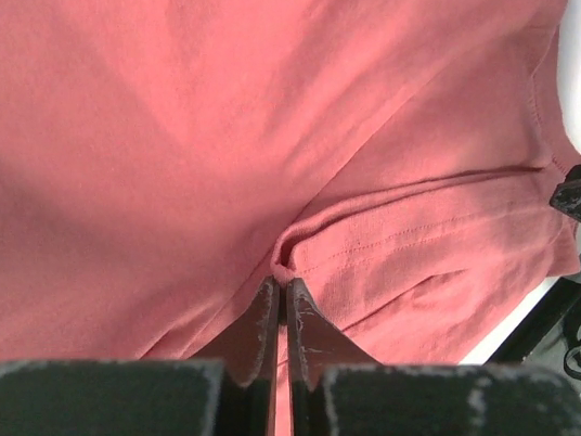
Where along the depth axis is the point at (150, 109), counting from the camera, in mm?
134 millimetres
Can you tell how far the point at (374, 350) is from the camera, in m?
0.213 metres
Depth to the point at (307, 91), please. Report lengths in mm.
157 millimetres
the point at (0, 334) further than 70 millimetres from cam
yes
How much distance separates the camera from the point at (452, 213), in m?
0.200 metres
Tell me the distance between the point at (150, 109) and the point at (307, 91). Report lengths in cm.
5.8 centimetres
